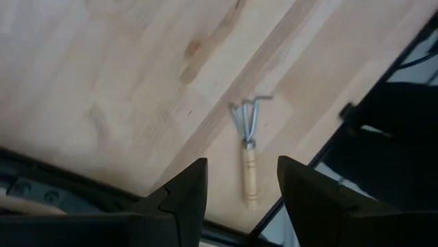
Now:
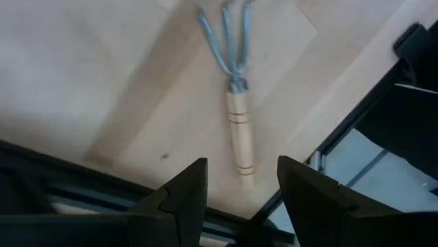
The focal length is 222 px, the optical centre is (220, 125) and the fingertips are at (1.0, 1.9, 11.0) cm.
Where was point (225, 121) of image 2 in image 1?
[240, 166]
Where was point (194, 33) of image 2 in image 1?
[225, 115]
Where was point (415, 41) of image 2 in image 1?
[350, 112]
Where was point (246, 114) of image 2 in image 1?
[254, 162]
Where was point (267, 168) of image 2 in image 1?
[264, 194]
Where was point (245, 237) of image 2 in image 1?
[245, 244]
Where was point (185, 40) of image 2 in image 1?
[220, 119]
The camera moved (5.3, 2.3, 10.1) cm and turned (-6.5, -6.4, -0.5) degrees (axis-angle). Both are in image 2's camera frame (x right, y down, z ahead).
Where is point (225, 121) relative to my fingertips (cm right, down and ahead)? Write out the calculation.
Match in image 1: (240, 166)
Lens distortion: small
Without the rotation = (240, 166) rotated by (6.5, 6.4, 0.5) degrees = (265, 141)
Shift in x = 265 - 225 = 40 px
Pixels from centre = 265 - 220 = 45 px
Depth = (focal length * move right - pixels from centre * move ahead) / shift = (222 * 5.3 - 45 * 10.1) / 40 = (1176.6 - 454.5) / 40 = 722.1 / 40 = 18.1 cm
Right of the camera = (x - centre x) * depth / focal length = (225 - 220) * 18.1 / 222 = 0.4 cm
Down from the camera = (y - centre y) * depth / focal length = (121 - 125) * 18.1 / 222 = -0.3 cm
From the fingertips = (right, down, depth) - fingertips = (0.4, -0.3, 18.1) - (1.0, 1.9, 11.0) = (-0.6, -2.2, 7.1) cm
Would the fingertips close on that exact spot? no
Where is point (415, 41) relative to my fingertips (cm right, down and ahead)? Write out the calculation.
Match in image 1: (350, 112)
Lens distortion: small
Without the rotation = (350, 112) rotated by (6.5, 6.4, 0.5) degrees = (388, 86)
Shift in y = 86 - 41 = 45 px
Pixels from centre = 86 - 125 = -39 px
Depth = (focal length * move down - pixels from centre * move ahead) / shift = (222 * 2.3 - (-39) * 10.1) / 45 = (510.6 - (-393.9)) / 45 = 904.5 / 45 = 20.1 cm
Right of the camera ≈ 17.8 cm
Down from the camera ≈ -7.7 cm
From the fingertips = (right, down, depth) - fingertips = (17.8, -7.7, 20.1) - (1.0, 1.9, 11.0) = (16.8, -9.6, 9.1) cm
Would the fingertips close on that exact spot? no
